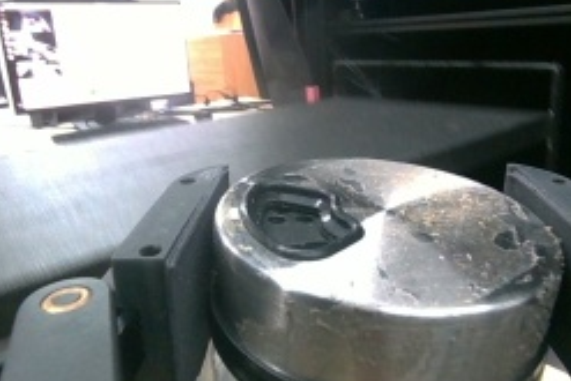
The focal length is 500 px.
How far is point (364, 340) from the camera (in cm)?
6.4
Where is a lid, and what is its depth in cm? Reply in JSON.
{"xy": [389, 266], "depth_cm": 7.1}
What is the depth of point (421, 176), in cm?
10.8
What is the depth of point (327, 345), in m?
0.065
